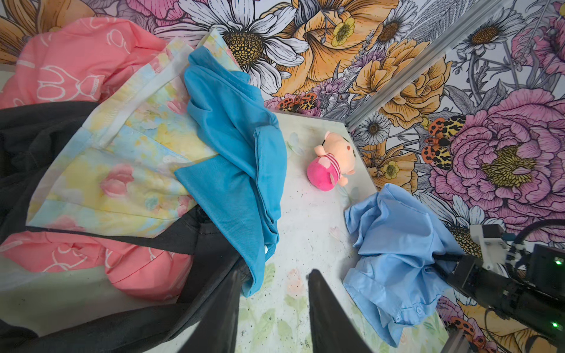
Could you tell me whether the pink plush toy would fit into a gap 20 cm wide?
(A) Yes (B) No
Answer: (A) Yes
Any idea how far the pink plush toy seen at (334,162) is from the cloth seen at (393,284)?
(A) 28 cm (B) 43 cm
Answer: (A) 28 cm
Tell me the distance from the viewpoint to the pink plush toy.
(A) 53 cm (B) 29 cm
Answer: (A) 53 cm
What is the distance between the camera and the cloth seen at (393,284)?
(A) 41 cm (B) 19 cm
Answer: (A) 41 cm
